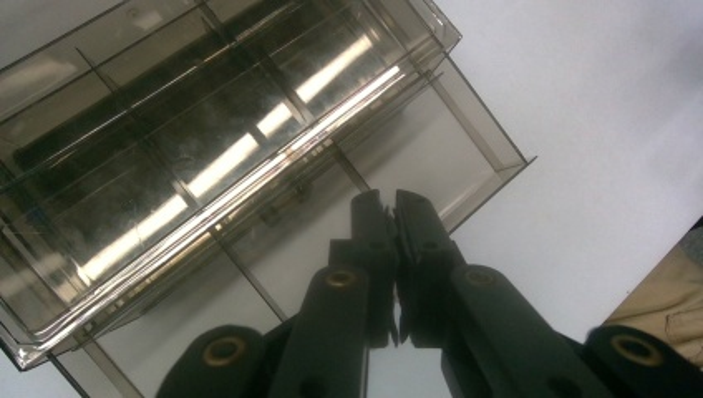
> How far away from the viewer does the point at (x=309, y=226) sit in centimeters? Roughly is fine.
approximately 26 cm
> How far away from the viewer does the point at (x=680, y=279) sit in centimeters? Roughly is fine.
approximately 44 cm
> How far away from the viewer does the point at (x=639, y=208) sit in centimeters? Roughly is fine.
approximately 30 cm
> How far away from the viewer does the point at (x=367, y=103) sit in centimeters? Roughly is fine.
approximately 17 cm
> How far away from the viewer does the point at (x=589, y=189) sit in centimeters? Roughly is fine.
approximately 30 cm
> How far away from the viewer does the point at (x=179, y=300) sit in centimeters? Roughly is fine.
approximately 23 cm
